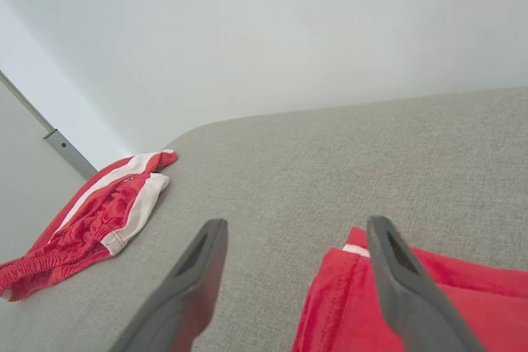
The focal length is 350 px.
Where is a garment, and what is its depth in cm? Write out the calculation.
Location: (104, 215)
Opposite edges: (12, 300), (173, 151)
Size in the image = sqrt((173 - 12)^2 + (300 - 151)^2) = 219 px
Physical size ≈ 27.2 cm
Distance from the camera = focal length * physical size / size in the image = 350 * 27.2 / 219 = 43.5 cm
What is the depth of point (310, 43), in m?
0.551
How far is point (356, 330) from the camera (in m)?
0.158
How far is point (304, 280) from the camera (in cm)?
23.7
